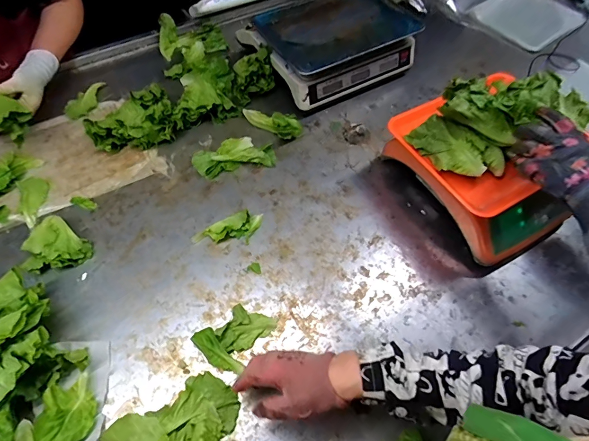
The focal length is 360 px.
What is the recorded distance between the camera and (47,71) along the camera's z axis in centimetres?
76.2

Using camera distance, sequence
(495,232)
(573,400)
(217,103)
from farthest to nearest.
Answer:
(217,103)
(495,232)
(573,400)

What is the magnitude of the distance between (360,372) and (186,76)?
0.771 metres

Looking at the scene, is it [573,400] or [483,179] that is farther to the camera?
[483,179]

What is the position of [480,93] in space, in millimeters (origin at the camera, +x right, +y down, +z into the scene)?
(283, -193, 549)

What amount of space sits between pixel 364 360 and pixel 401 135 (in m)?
0.397

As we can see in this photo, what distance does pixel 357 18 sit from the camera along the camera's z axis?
0.866 m

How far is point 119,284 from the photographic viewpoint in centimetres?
59.8

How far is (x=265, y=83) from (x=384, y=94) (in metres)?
0.283

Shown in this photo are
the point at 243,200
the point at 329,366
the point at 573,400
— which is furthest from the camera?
the point at 243,200

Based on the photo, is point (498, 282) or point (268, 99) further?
point (268, 99)

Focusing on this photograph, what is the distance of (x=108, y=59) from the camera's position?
3.009ft

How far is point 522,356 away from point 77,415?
551 millimetres

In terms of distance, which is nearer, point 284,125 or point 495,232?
point 495,232

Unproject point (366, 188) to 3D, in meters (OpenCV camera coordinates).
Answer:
(0.140, -0.063, 0.706)

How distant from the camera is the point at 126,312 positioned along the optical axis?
1.881 ft

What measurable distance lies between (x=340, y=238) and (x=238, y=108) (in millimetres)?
382

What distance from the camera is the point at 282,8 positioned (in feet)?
2.848

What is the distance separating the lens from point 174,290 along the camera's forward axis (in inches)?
23.35

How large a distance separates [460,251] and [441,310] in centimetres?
11.8

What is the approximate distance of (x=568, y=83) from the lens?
3.125ft

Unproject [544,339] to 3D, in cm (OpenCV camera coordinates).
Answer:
(39.0, 18.5, 56.4)

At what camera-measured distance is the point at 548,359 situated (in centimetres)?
35.8
